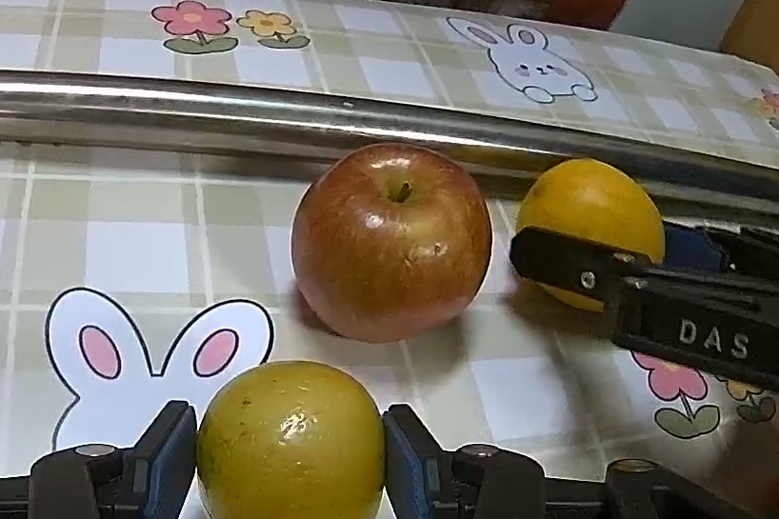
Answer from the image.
What distance is there between the yellow lemon at [591, 201] and the yellow-green fruit at [289, 437] (centimetres)? Number only. 16.5
Is the red apple at [390, 235]'s width bigger than 3.8 cm? (yes/no) Yes
Which of these is closer to the viewer: the yellow-green fruit at [289, 437] or the red apple at [390, 235]? yellow-green fruit
